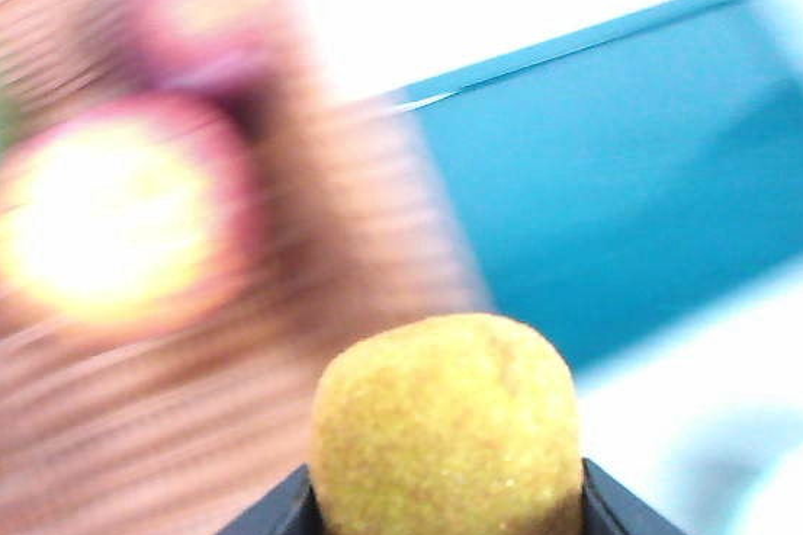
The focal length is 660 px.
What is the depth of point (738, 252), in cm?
33.6
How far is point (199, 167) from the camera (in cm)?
22.6
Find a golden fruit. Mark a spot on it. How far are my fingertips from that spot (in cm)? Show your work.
Where the fingertips would meet: pixel (454, 480), depth ≈ 12.3 cm
Golden fruit: pixel (446, 489), depth ≈ 9.8 cm
Ahead = object depth - fingertip depth = 9.8 - 12.3 = -2.5 cm
Right of the fingertips ≈ -0.1 cm
Down from the fingertips ≈ -0.5 cm
Total distance = √(ahead² + right² + down²) = √((-2.5)² + (-0.1)² + (-0.5)²) = 2.6 cm
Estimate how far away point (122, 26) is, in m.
0.253
